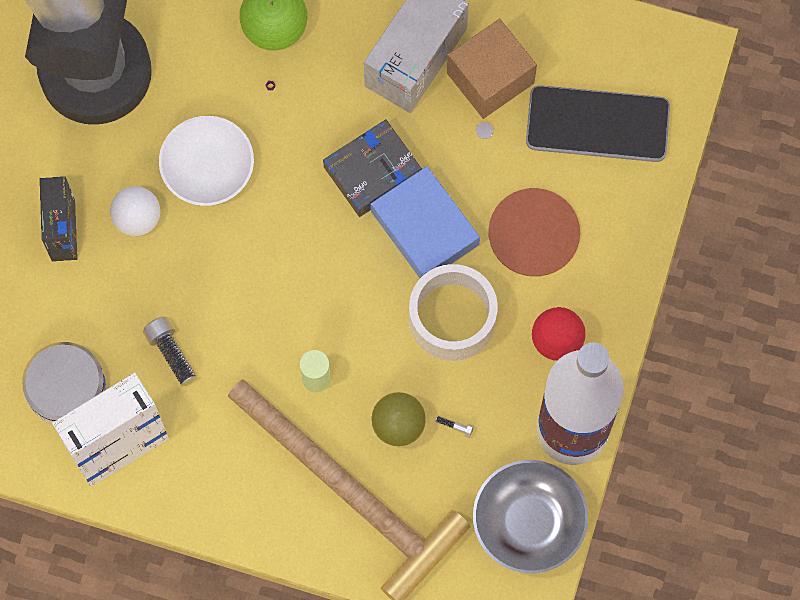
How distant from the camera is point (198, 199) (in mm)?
2695

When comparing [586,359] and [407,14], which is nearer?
[586,359]

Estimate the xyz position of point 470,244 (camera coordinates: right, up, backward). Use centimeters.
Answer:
(7.5, 5.9, -266.9)

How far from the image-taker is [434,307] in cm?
267.7

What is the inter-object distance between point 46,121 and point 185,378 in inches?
13.26

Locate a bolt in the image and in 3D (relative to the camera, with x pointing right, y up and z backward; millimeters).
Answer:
[169,348], at (-243, -51, -2641)

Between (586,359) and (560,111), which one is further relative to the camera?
(560,111)

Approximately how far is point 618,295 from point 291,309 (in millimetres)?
350

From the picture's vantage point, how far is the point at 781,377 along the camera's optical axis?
11.743 feet

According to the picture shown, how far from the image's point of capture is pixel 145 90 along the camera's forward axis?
2733mm

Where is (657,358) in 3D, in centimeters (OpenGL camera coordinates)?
(36.9, -8.4, -358.7)

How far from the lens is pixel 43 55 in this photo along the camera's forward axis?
2.574 meters

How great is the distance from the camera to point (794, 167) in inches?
144.35

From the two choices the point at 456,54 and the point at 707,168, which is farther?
the point at 707,168

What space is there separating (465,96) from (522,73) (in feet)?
0.270

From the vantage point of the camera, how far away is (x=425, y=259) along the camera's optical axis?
2.660 meters

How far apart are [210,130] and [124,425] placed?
0.391 m

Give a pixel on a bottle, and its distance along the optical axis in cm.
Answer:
[579,405], 242.8 cm

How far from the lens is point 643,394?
357.3cm
